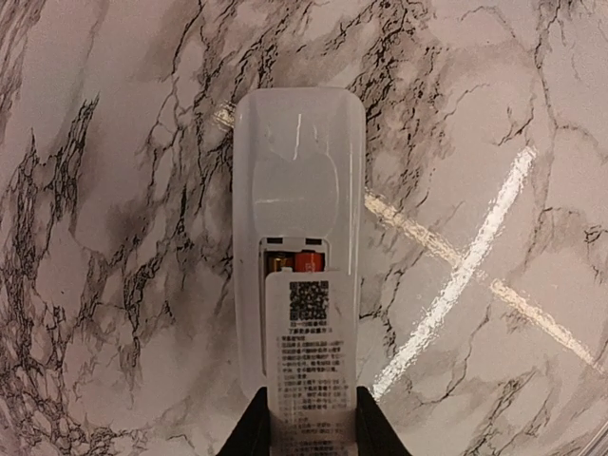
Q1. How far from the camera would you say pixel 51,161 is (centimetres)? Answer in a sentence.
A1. From the lens, pixel 51,161 is about 13.7 centimetres away.

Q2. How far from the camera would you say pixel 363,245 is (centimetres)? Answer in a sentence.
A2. From the lens, pixel 363,245 is about 13.0 centimetres away.

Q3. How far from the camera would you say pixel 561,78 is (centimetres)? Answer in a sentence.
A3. From the lens, pixel 561,78 is about 11.1 centimetres away.

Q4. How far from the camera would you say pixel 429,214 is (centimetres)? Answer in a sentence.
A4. From the lens, pixel 429,214 is about 12.6 centimetres away.

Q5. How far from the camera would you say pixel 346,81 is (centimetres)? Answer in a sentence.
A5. From the lens, pixel 346,81 is about 12.1 centimetres away.

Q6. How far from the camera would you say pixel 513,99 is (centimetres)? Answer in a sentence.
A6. From the lens, pixel 513,99 is about 11.6 centimetres away.

